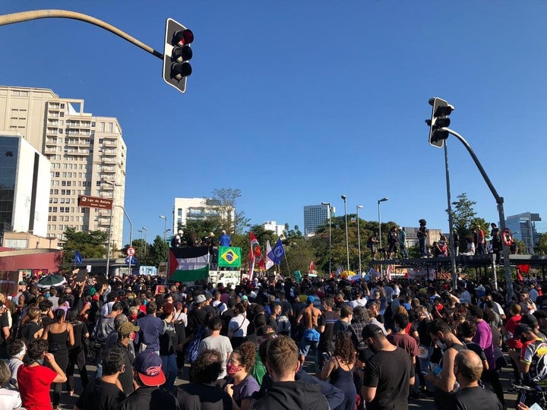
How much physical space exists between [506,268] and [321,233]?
53.3 metres

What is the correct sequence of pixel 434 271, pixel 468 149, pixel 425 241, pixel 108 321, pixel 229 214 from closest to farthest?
pixel 108 321, pixel 468 149, pixel 425 241, pixel 434 271, pixel 229 214

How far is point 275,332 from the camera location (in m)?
6.13

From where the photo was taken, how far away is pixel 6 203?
221 feet

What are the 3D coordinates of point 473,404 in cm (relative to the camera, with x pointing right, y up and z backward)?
(160, -159, -324)

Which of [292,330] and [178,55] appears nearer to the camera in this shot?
[178,55]

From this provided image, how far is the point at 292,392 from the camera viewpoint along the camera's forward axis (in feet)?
9.01

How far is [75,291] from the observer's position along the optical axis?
1180cm

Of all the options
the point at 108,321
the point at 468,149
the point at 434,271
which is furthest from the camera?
the point at 434,271

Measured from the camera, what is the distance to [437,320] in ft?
17.0

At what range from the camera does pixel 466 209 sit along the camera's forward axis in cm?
4153

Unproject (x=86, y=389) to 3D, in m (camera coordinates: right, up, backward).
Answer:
(-1.65, -1.63, -3.58)

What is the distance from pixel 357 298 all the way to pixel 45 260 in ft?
135

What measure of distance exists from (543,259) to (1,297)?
1870 cm

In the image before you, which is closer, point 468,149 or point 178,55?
point 178,55

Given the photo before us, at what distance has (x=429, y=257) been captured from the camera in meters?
21.3

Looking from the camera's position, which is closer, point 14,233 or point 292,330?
point 292,330

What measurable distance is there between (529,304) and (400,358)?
6.00 m

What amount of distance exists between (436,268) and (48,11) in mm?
28570

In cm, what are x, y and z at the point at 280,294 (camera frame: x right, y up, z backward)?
(19, -241, -1088)

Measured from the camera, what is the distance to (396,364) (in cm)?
415

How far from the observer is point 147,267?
46719mm

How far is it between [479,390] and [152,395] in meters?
2.67
